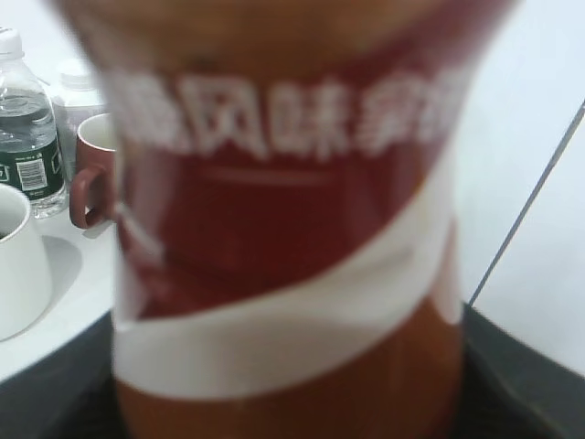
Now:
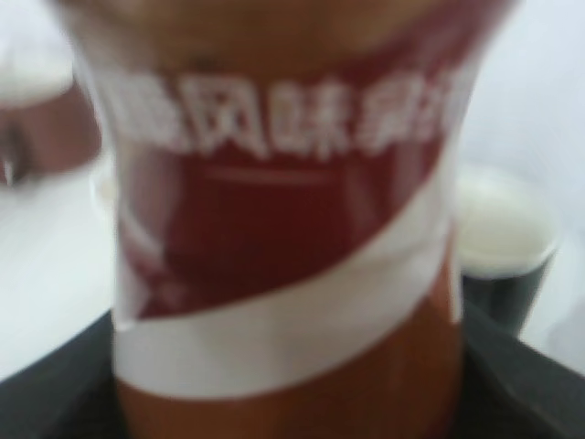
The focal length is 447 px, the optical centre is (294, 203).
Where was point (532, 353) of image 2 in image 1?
on the gripper
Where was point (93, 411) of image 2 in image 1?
on the gripper
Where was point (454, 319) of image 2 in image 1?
on the gripper
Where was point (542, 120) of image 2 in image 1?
out of view
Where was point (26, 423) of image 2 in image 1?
on the gripper
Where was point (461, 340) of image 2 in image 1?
on the gripper
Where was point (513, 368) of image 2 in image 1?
on the gripper
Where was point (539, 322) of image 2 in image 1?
out of view
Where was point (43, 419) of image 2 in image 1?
on the gripper
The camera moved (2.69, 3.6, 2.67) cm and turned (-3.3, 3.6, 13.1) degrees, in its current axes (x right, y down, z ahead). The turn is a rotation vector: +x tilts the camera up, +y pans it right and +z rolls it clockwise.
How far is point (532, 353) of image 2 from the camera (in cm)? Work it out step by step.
Same point in image 1: it moves with the camera, so can't triangulate
Depth ≈ 7.8 cm
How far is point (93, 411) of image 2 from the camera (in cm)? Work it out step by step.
Same point in image 1: it moves with the camera, so can't triangulate
Depth ≈ 6.4 cm
